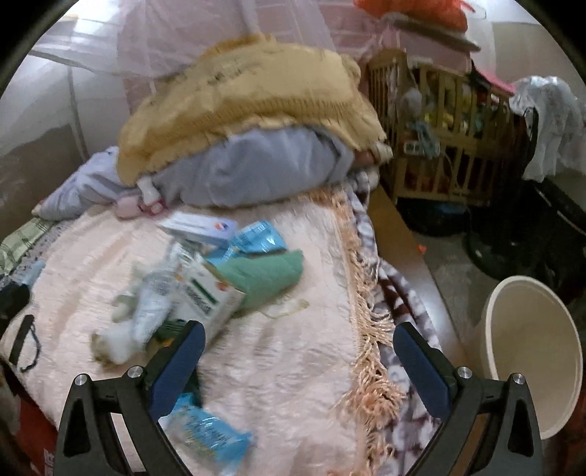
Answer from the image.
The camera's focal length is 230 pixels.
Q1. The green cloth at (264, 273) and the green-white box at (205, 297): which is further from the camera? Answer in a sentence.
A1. Comparing the green-white box at (205, 297) and the green cloth at (264, 273), the more distant object is the green cloth.

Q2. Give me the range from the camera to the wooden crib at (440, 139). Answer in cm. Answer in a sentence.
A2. The range from the camera to the wooden crib at (440, 139) is 70.3 centimetres.

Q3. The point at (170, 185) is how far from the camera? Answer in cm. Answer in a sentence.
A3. Measured from the camera, the point at (170, 185) is 45.1 centimetres away.

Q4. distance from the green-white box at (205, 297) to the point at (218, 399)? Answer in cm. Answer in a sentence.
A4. The actual distance between the green-white box at (205, 297) and the point at (218, 399) is close to 9.9 centimetres.

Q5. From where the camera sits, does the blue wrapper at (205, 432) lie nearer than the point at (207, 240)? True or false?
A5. true

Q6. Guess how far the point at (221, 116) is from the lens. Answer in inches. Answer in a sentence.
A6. The estimated depth of the point at (221, 116) from the camera is 14.2 inches.

